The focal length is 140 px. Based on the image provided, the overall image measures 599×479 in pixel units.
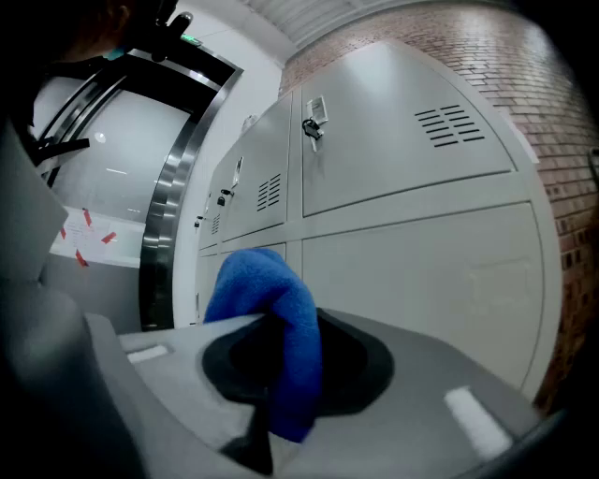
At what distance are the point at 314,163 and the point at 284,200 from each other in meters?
0.075

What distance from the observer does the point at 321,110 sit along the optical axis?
0.211m

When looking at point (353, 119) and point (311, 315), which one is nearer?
point (311, 315)

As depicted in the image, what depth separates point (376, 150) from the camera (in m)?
0.139

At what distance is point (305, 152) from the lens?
21.4 centimetres

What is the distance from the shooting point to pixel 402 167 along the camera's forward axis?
11.9 centimetres

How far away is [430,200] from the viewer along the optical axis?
100mm

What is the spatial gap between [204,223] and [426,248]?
709 millimetres

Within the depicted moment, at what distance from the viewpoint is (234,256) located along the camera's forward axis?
0.332 feet

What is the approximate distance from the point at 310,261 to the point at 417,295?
0.119m

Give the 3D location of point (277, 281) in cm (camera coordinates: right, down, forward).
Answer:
(-1.4, 2.6, 8.4)

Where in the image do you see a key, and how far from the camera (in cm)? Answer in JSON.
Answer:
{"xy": [314, 126], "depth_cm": 17.2}

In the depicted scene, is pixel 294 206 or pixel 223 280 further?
pixel 294 206

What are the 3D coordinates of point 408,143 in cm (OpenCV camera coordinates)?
(11.9, -10.5, 11.5)

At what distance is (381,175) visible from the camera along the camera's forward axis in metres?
0.133

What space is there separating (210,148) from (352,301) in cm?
97.5

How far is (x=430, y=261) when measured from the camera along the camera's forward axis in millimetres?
94
